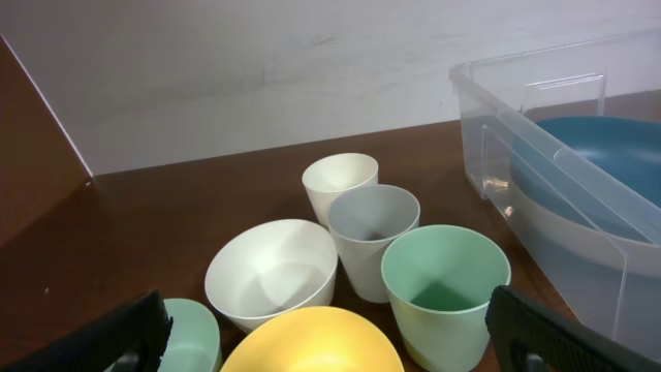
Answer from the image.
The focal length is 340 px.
Question: Is the mint cup at (444, 264) on the gripper's line, within 5 cm? True or false?
Answer: false

Question: left shift needed to align gripper with the blue bowl at (618, 143)? True or false?
Answer: false

Question: Along the gripper frame's vertical axis, how far is the yellow bowl at (320, 339) from where the gripper points in cm? Just the number. Count down as positive.
Answer: 13.6

Question: Quick check: fingertips to the white bowl at (272, 270), along the approach axis, how far in cm? Just the number.
Answer: 20.8

Question: Ignoring left-right and up-down, how far ahead of the fingers along the approach axis is the yellow bowl at (320, 339) in cm? Just the number.
Answer: 10.0

